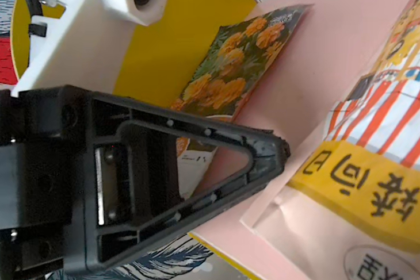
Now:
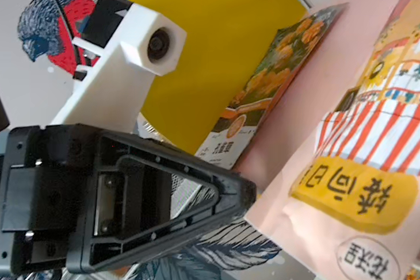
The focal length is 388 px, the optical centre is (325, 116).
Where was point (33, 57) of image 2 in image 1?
out of view
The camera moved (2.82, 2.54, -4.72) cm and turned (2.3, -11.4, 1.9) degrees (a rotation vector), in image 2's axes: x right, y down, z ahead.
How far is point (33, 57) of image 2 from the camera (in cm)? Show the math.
Same point in image 1: out of view, so can't triangulate
Estimated depth: about 59.8 cm
